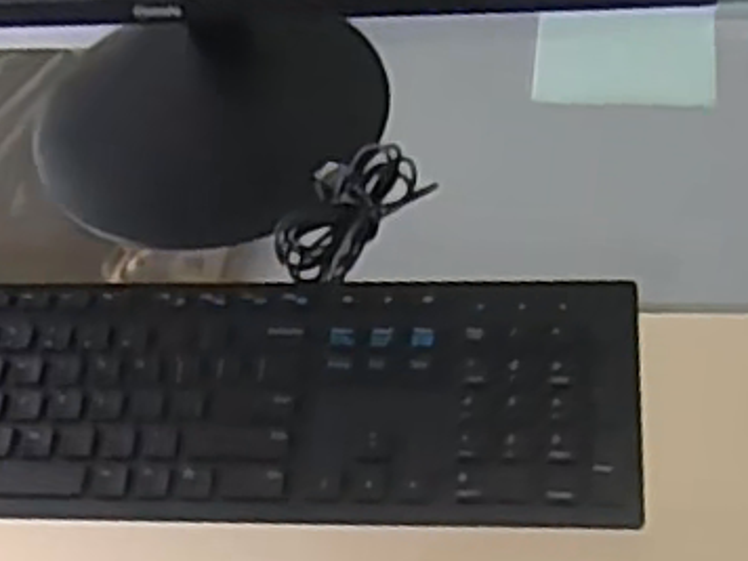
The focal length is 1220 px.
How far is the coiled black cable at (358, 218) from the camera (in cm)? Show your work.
Edges: (288, 275), (409, 156)
Actual size ≈ 8.5 cm
Size in the image = √((409 − 288)² + (275 − 156)²) = 170 px
Depth = focal length × actual size ÷ size in the image = 1220 × 8.5 ÷ 170 = 61.0 cm
